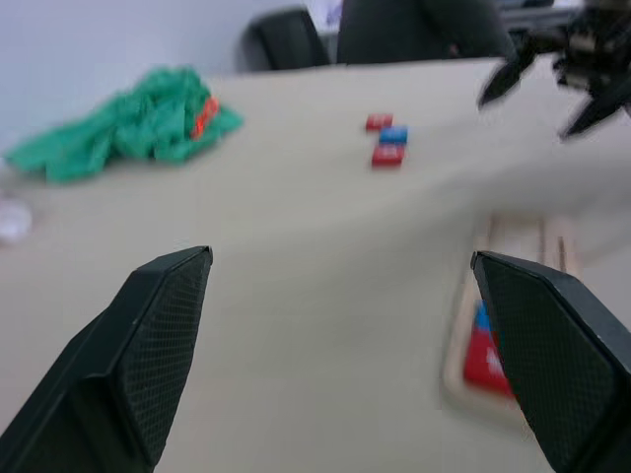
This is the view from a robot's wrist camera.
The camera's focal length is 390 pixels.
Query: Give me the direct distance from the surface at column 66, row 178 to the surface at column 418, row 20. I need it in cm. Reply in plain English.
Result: The segment joining the surface at column 66, row 178 and the surface at column 418, row 20 has a length of 73.1 centimeters.
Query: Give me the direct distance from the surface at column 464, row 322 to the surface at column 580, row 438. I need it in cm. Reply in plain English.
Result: The segment joining the surface at column 464, row 322 and the surface at column 580, row 438 has a length of 14.7 centimeters.
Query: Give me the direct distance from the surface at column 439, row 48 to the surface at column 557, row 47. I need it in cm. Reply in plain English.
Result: The segment joining the surface at column 439, row 48 and the surface at column 557, row 47 has a length of 60.1 centimeters.
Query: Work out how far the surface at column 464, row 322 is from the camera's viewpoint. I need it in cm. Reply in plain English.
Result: The photo places the surface at column 464, row 322 at a depth of 20.5 centimeters.
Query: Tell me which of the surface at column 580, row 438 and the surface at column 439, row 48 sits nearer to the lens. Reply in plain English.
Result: Of the surface at column 580, row 438 and the surface at column 439, row 48, the lower depth value goes to the surface at column 580, row 438.
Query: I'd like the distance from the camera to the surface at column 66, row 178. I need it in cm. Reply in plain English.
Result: The depth at the surface at column 66, row 178 is 45.9 centimeters.
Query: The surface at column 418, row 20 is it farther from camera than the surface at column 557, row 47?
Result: yes
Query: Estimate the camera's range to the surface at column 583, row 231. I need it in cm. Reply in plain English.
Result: From the viewpoint of this photo, the surface at column 583, row 231 is 26.6 centimeters away.
